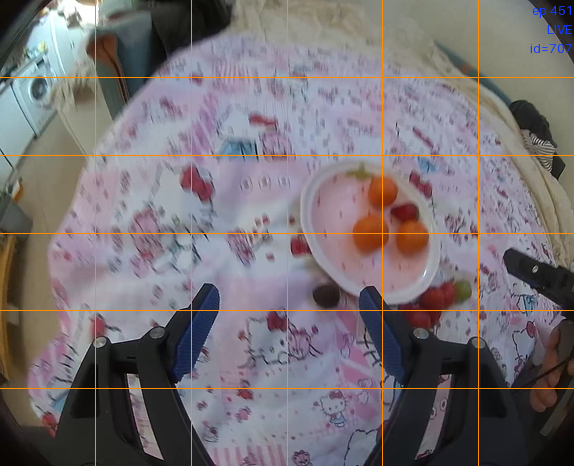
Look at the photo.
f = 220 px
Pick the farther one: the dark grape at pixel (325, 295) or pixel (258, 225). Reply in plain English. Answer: When the dark grape at pixel (325, 295) and pixel (258, 225) are compared by camera distance, the farther is pixel (258, 225).
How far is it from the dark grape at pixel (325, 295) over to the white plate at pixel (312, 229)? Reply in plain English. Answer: The real-world distance between the dark grape at pixel (325, 295) and the white plate at pixel (312, 229) is approximately 72 mm.
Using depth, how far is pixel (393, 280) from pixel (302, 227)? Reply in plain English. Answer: Going straight from pixel (393, 280) to pixel (302, 227) covers 127 mm.
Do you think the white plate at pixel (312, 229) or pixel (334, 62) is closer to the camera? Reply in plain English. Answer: Weighing the white plate at pixel (312, 229) against pixel (334, 62) for camera distance, the nearer is the white plate at pixel (312, 229).
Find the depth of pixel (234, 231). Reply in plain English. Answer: Measured from the camera, pixel (234, 231) is 239 mm away.
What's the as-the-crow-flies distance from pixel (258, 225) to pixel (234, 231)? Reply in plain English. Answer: The direct distance between pixel (258, 225) and pixel (234, 231) works out to 28 mm.
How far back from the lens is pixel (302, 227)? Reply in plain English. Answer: The z-distance from the camera to pixel (302, 227) is 224 mm.
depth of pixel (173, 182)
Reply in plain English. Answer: From the viewpoint of this photo, pixel (173, 182) is 221 mm away.
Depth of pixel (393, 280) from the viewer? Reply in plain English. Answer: Seen from the camera, pixel (393, 280) lies at a depth of 239 mm.
